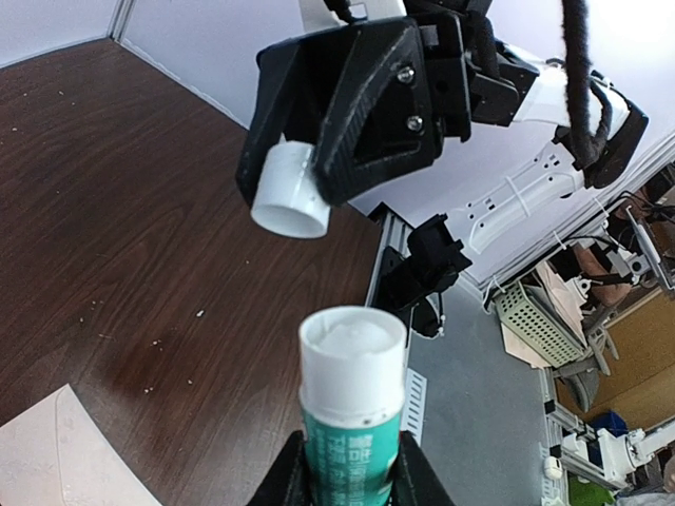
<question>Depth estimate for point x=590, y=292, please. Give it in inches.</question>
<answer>About 45.9 inches.</answer>
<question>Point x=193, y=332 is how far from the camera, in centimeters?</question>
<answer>About 33.1 centimeters from the camera.</answer>
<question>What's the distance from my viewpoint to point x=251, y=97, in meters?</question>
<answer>Roughly 0.622 meters from the viewpoint.</answer>
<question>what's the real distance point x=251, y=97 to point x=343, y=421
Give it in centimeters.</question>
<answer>Roughly 68.6 centimeters.</answer>
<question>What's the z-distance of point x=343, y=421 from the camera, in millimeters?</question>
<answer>Looks like 63 millimeters.</answer>
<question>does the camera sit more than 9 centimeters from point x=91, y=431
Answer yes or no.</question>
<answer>Yes.</answer>
